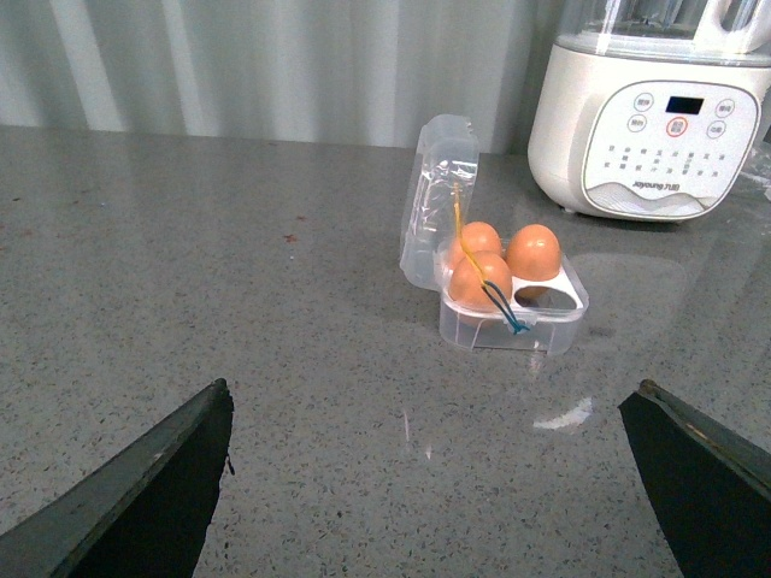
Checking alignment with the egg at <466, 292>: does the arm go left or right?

right

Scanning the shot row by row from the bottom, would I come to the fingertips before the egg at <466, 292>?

yes

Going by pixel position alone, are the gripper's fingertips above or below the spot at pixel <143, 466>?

above

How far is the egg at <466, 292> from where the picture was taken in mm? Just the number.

315

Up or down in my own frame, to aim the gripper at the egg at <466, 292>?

down

